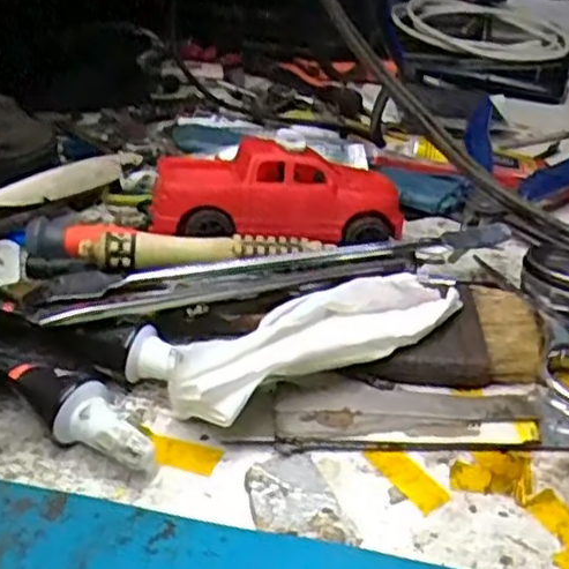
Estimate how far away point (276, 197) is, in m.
0.28
